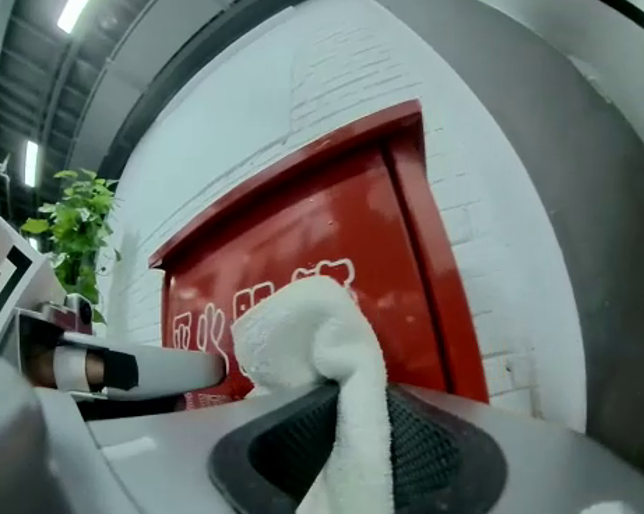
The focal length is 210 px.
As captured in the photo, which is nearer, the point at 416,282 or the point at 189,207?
the point at 416,282

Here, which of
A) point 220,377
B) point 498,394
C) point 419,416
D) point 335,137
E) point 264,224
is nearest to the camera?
point 419,416

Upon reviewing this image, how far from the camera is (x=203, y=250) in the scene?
224 mm

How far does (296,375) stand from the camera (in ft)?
0.339

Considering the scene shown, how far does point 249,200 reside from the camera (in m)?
0.190

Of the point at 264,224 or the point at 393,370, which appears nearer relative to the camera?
the point at 393,370

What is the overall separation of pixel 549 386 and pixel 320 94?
88.9cm

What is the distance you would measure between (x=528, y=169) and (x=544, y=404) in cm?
37.6

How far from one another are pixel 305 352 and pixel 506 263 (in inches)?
13.05

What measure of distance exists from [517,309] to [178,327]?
17.94 inches

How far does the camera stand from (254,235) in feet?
0.600

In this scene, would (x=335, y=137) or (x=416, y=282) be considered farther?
(x=335, y=137)

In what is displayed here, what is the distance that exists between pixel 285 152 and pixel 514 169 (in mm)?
542

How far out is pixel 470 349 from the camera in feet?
0.275

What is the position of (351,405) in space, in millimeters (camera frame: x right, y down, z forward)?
(11, 69, 83)

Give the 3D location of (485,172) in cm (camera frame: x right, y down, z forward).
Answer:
(28.2, -16.1, 29.7)

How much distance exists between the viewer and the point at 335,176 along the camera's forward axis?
0.515ft

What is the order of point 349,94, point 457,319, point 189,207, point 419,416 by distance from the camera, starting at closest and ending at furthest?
point 419,416, point 457,319, point 349,94, point 189,207

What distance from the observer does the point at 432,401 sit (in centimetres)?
6.8

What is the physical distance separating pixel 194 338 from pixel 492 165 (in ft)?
1.639

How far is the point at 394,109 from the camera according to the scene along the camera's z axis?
0.131 metres

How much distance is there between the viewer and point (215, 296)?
190 millimetres

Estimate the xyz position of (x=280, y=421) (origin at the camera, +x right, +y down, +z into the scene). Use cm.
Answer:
(-1.7, 5.6, 6.1)
